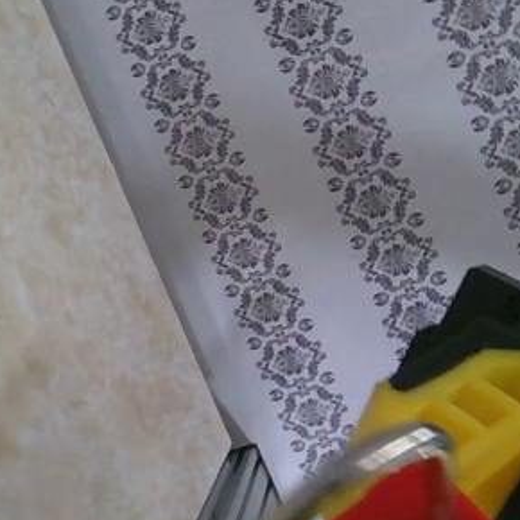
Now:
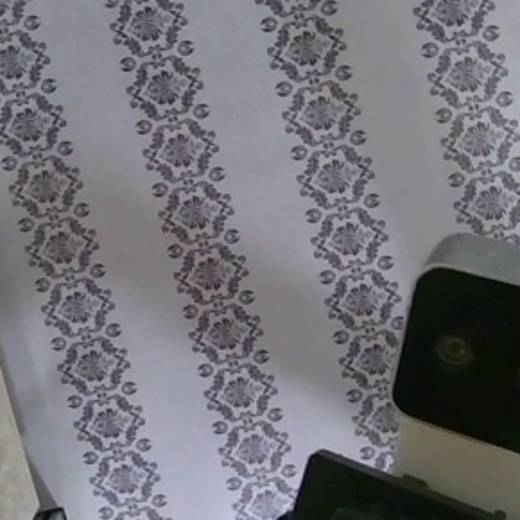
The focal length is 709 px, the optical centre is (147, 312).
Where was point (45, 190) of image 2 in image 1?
[199, 146]
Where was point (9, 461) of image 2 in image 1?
[198, 405]
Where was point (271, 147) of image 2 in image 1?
[424, 58]
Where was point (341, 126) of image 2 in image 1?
[501, 20]
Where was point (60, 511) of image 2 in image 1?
[253, 448]
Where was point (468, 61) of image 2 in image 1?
out of view
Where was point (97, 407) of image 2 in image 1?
[277, 347]
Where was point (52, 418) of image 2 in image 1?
[236, 363]
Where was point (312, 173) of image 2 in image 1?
[474, 77]
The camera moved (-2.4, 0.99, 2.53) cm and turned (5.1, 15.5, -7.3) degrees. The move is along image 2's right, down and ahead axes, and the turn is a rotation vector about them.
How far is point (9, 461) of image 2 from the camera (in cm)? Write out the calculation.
Same point in image 1: (198, 405)
Lens distortion: small
Corrected for the turn = (198, 405) rotated by (-5.1, -15.5, 7.3) degrees = (-13, 466)
Parallax in x = -13 − 9 = -22 px
Pixels from centre = -13 − 147 = -160 px
Depth = (focal length × move right − pixels from centre × move ahead) ÷ parallax = (709 × (-2.4) − (-160) × 2.53) ÷ (-22) = (-1701.6 − (-404.8)) ÷ (-22) = -1296.8 ÷ (-22) = 58.9 cm
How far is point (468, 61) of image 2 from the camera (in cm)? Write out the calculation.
Same point in image 1: out of view, so can't triangulate
Estimated depth ≈ 63.5 cm
